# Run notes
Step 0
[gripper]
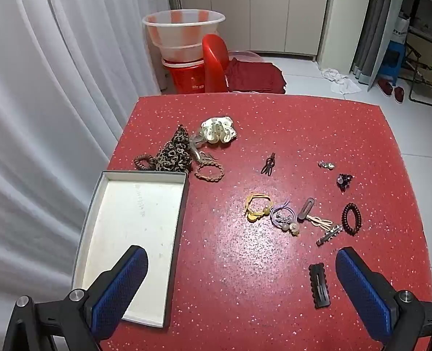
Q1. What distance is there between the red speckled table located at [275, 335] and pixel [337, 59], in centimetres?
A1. 189.2

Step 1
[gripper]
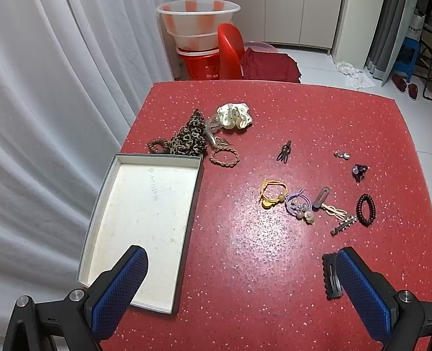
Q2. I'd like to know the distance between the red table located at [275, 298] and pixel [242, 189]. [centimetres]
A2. 21.1

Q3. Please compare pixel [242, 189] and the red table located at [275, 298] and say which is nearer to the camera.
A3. red table located at [275, 298]

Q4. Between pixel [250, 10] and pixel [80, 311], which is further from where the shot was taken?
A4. pixel [250, 10]

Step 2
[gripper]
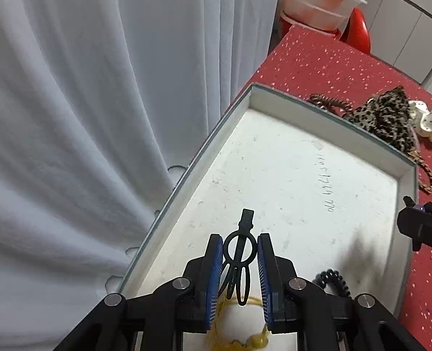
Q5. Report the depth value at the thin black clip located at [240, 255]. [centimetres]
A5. 12.0

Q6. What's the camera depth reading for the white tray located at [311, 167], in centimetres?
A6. 21.0

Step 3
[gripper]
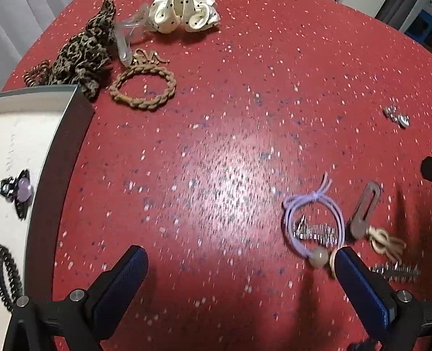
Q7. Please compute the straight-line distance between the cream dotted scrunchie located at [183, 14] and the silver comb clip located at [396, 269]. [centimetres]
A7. 29.2

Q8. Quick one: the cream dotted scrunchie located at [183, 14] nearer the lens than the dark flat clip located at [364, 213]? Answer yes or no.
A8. no

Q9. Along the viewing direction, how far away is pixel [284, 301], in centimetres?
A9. 12.8

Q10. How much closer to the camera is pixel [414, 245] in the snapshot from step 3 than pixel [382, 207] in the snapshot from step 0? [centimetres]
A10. 24.4

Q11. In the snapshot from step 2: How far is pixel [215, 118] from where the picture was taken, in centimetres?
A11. 67.9

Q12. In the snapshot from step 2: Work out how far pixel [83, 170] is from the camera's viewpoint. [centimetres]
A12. 32.3

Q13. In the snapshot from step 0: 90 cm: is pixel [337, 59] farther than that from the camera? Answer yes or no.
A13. yes

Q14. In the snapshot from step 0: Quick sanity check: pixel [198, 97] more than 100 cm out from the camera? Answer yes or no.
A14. no

